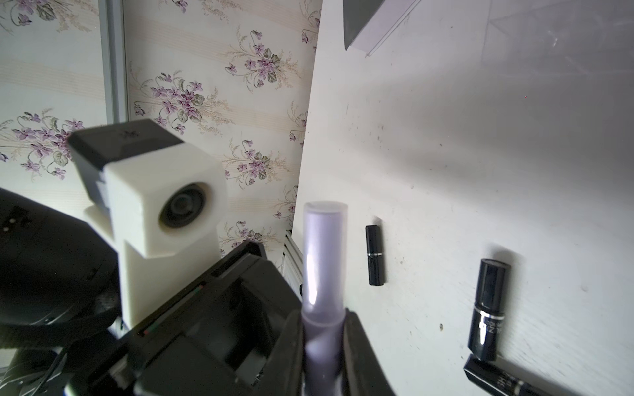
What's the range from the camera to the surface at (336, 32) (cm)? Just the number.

44.6

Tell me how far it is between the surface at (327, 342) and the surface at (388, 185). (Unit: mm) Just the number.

252

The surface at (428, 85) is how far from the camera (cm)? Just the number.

25.4

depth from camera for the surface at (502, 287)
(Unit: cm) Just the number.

17.4

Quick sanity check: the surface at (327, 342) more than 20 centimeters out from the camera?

Nope

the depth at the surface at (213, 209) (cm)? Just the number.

9.7

